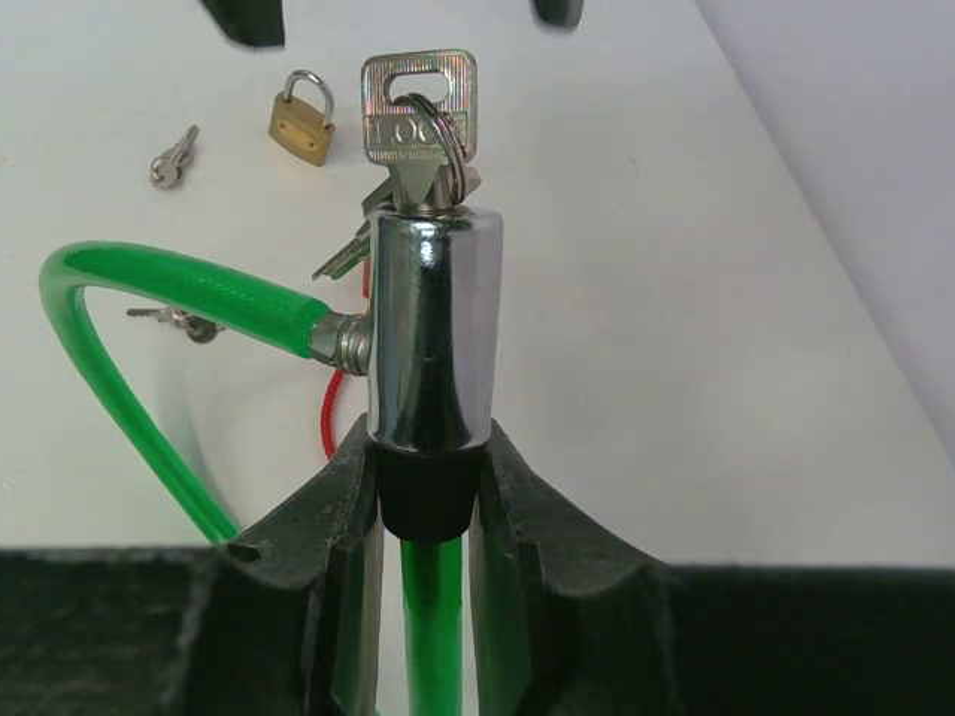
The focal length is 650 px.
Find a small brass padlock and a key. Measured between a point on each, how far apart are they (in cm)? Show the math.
Small brass padlock: at (303, 127), depth ≈ 37.1 cm
Key: at (399, 137), depth ≈ 9.8 cm
Difference in the image plane ≈ 12.3 cm
Depth difference = 37.1 - 9.8 = 27.3 cm
Distance = √(difference in the image plane² + depth difference²) = √(12.3² + 27.3²) = 29.9 cm
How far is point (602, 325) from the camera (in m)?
0.42
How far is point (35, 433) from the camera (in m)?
0.28
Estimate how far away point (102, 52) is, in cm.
36.9
